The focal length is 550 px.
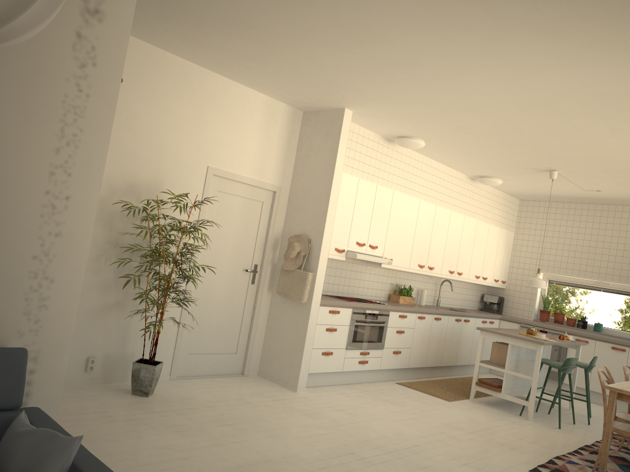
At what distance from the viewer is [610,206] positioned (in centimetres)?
830

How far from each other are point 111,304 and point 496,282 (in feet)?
20.9

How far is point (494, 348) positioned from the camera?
641 centimetres

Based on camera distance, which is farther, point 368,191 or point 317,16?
point 368,191

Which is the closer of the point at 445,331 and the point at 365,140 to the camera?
the point at 365,140

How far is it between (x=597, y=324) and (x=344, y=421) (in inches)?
209

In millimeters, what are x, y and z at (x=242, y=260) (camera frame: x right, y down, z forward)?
(-747, 290, 5591)

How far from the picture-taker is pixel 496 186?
8426 millimetres

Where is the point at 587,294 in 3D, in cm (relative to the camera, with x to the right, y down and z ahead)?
(425, 97, 850)

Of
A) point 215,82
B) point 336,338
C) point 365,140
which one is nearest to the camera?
point 215,82

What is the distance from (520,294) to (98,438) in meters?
7.37

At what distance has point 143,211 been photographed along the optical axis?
14.3 ft

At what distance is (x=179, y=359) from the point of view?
5.16 metres

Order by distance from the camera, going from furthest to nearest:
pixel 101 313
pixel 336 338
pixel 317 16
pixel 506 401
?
pixel 506 401 → pixel 336 338 → pixel 101 313 → pixel 317 16

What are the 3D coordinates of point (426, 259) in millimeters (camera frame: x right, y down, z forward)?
(1511, 366, 7381)

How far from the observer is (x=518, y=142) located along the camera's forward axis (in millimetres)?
5710

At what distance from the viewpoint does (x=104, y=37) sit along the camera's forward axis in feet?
8.55

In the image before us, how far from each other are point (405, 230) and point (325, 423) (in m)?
3.09

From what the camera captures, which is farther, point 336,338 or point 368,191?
point 368,191

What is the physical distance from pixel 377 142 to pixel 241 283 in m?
2.31

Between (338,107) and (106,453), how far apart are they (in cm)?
379

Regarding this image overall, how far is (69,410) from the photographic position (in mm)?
3833

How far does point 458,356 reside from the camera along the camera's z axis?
7.79m
